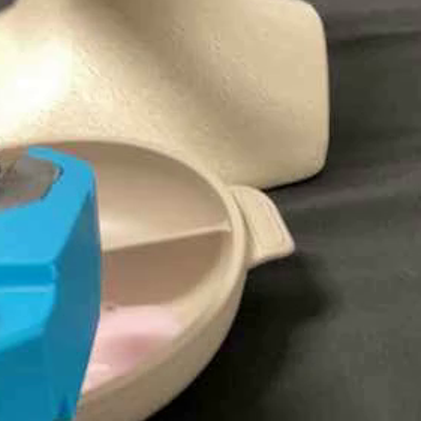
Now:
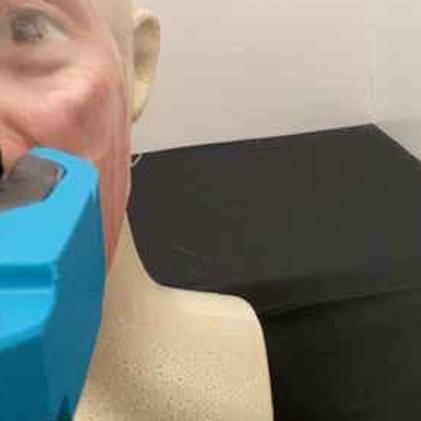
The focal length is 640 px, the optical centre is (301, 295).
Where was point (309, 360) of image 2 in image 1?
[364, 82]
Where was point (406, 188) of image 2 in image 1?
out of view
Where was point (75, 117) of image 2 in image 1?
out of view
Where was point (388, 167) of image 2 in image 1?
out of view
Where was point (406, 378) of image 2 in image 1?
out of view
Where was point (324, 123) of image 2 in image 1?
out of view
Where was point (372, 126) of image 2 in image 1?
out of view
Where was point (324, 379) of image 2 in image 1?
[378, 99]
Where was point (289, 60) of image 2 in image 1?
out of view
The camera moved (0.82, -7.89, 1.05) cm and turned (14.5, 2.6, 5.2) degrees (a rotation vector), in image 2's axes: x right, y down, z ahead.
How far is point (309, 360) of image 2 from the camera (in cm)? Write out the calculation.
Same point in image 1: (364, 82)
Lens distortion: small
Without the rotation = (364, 82) rotated by (-14.5, -2.6, -5.2) degrees = (321, 248)
Disparity in y = 248 - 360 = -112 px
Pixels from centre = 248 - 295 = -47 px
Depth = (focal length * move down - pixels from centre * move ahead) / disparity = (640 * (-7.89) - (-47) * 1.05) / (-112) = (-5049.6 - (-49.35)) / (-112) = -5000.25 / (-112) = 44.6 cm
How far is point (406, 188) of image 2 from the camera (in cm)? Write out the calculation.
Same point in image 1: out of view, so can't triangulate
Estimated depth ≈ 71.0 cm
